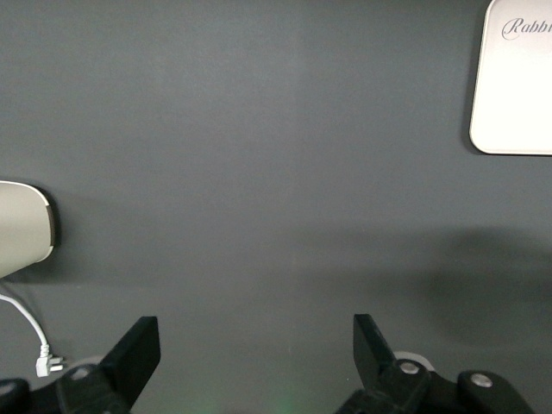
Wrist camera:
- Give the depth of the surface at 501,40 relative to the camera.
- About 468 mm.
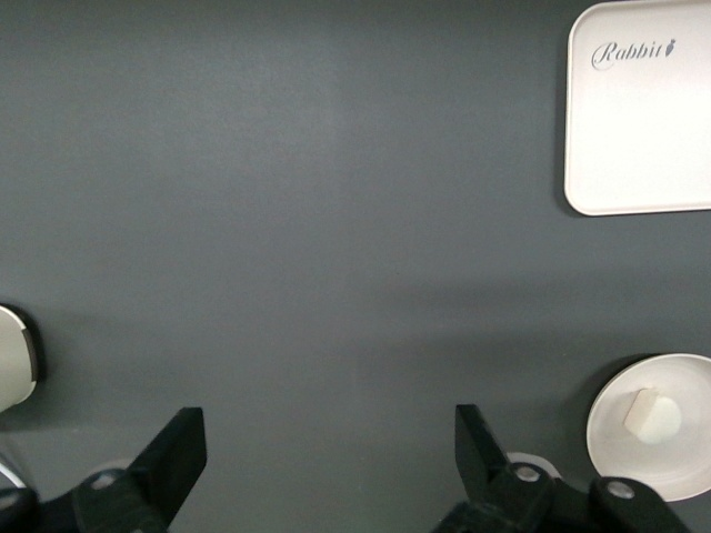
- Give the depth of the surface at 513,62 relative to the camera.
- About 470 mm.
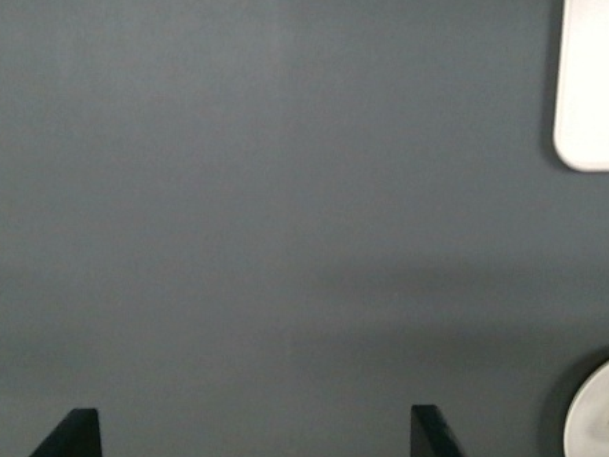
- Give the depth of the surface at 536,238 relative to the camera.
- About 532 mm.
